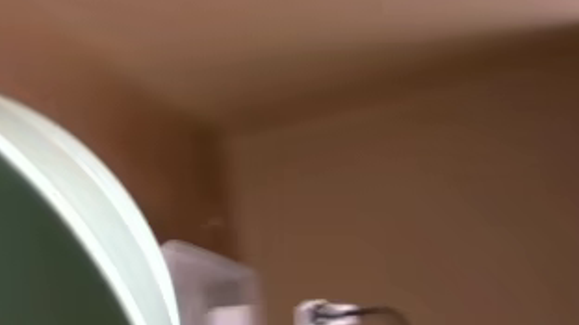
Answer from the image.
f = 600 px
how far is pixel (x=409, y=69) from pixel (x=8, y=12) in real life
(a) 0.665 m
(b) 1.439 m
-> (a) 0.665 m
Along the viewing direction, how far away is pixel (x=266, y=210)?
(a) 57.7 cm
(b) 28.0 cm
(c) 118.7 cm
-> (c) 118.7 cm
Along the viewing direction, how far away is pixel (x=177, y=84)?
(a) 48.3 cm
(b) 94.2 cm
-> (b) 94.2 cm
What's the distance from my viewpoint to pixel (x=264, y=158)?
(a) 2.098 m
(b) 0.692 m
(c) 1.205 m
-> (c) 1.205 m
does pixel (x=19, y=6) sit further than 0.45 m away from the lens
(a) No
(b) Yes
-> (b) Yes
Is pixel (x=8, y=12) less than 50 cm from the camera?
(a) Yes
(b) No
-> (b) No
